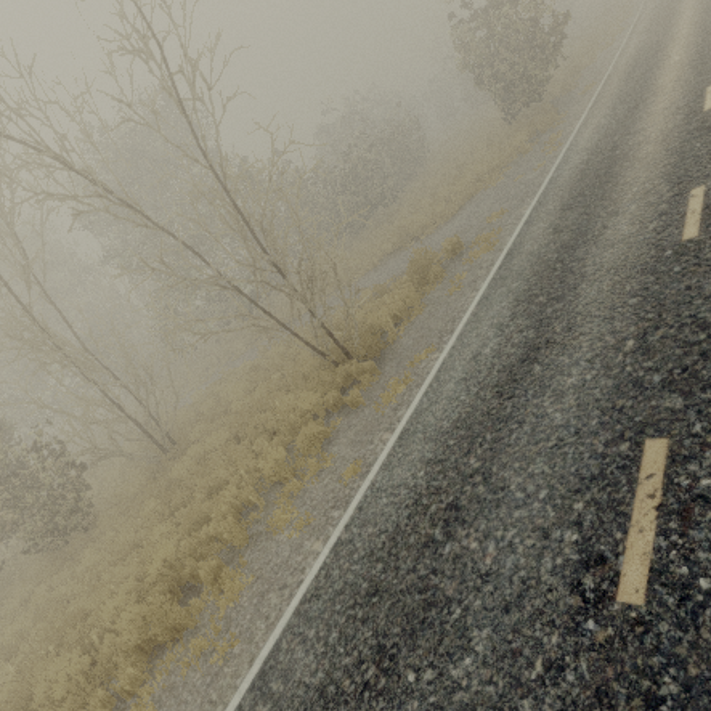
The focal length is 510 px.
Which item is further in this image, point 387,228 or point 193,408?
point 387,228

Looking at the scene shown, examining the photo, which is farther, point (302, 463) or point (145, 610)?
point (302, 463)

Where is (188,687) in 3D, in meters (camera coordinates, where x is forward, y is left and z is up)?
(6.29, 2.02, -3.96)

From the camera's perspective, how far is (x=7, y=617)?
11.8m

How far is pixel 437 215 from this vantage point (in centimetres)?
1855

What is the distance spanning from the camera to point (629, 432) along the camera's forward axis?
484 centimetres

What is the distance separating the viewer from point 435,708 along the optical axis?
3931 millimetres

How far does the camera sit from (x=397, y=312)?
12.1 m

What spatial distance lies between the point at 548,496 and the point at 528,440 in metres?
0.86

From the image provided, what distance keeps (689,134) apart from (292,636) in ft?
34.0

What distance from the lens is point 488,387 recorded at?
22.9ft

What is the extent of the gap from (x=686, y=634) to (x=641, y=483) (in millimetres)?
1229

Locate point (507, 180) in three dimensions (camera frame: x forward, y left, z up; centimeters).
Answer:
(1660, -485, 567)

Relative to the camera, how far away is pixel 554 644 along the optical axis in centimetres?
377

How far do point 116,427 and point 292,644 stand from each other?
24311 mm

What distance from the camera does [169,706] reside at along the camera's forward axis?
623 centimetres

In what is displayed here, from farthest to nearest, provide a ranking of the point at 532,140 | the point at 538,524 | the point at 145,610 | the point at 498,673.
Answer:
the point at 532,140 → the point at 145,610 → the point at 538,524 → the point at 498,673

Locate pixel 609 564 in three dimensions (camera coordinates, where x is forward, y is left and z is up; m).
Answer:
(3.99, -1.82, -1.49)

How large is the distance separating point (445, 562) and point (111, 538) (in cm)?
1034

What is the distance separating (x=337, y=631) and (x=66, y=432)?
34.5 feet

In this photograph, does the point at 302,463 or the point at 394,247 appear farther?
the point at 394,247

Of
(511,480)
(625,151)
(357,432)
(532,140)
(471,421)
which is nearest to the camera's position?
(511,480)
